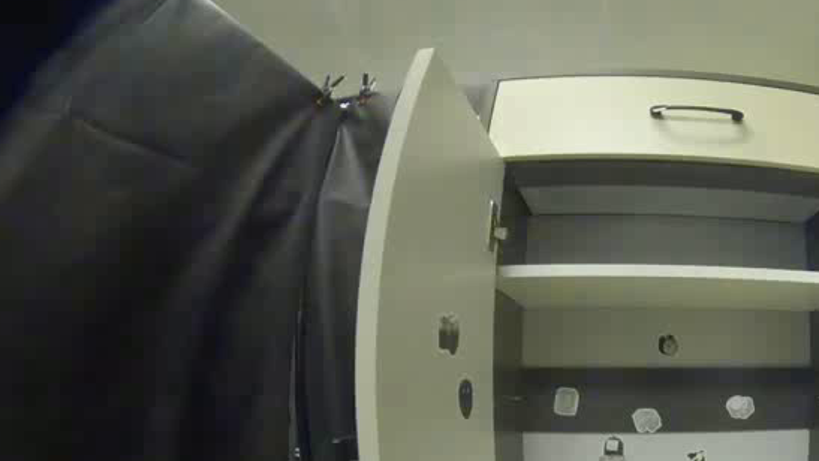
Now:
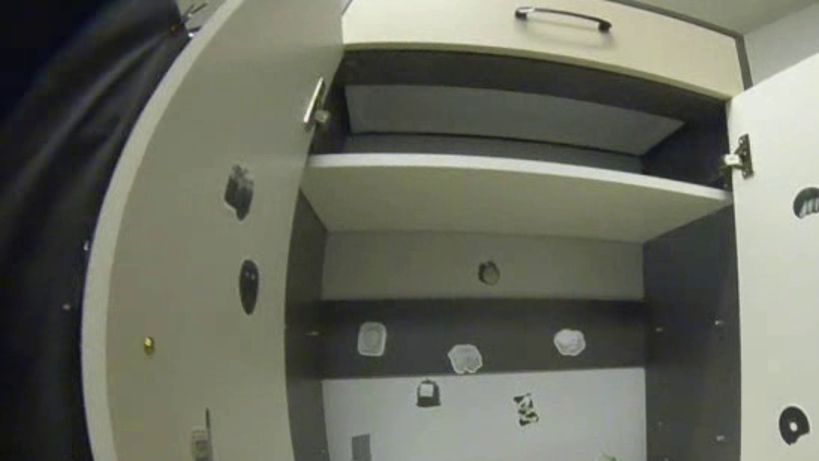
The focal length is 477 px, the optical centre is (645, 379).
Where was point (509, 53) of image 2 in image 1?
[650, 157]
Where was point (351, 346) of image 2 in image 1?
[548, 407]
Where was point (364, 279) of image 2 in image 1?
[558, 349]
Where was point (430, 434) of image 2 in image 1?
out of view
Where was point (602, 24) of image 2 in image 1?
[734, 115]
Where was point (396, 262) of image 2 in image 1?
[585, 335]
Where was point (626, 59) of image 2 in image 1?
[762, 151]
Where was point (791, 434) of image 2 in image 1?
out of view
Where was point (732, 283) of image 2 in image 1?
out of view
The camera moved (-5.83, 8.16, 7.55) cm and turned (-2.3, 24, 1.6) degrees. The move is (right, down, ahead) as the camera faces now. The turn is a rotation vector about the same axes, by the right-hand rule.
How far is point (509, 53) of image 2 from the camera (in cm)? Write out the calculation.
In image 1: (650, 157)
Lens distortion: too large to triangulate
Depth ≈ 38.0 cm
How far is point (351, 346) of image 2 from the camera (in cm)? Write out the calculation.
In image 1: (548, 407)
Lens distortion: too large to triangulate
Depth ≈ 55.6 cm
